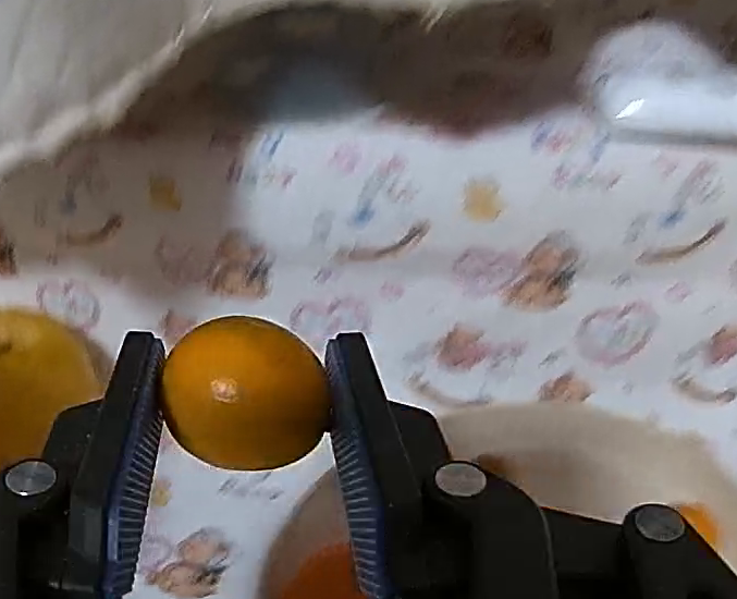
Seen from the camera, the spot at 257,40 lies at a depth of 25 centimeters.
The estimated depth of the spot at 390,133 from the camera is 26 centimeters.
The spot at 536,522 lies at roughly 8 centimeters from the camera.
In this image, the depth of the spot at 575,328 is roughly 29 centimeters.
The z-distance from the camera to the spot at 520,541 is 7 centimeters.
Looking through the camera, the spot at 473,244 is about 27 centimeters away.
